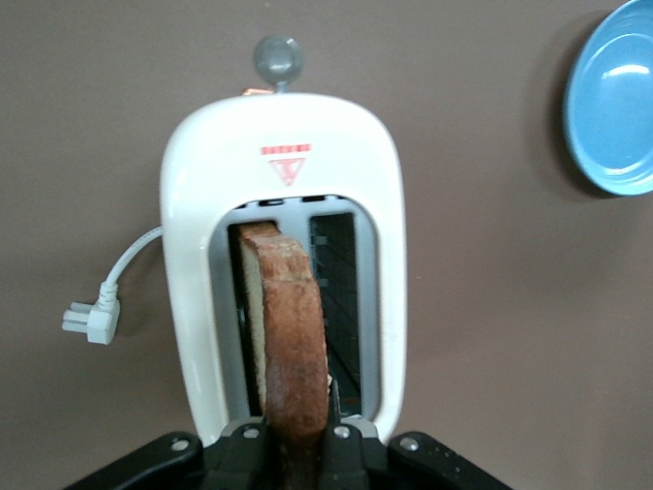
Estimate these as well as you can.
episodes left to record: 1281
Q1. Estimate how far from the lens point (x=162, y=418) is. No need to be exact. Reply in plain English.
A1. That's 38cm.

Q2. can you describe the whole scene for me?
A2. a white two-slot toaster is seen from above, with a slice of bread in its left slot and black gripper fingers around the bread. a short white cord with a plug sticks out on the left, and part of a shiny blue dish shows in the top right corner.

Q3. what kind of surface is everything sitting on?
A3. a plain brownish-grey surface

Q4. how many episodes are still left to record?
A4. 1281 episodes

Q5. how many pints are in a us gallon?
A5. 8 pints

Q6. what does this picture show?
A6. a gripper holding a slice of bread at a slot of a white toaster, with a blue dish off to the side.

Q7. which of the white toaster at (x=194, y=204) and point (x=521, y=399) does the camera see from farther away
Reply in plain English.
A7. Point (x=521, y=399), it's more distant.

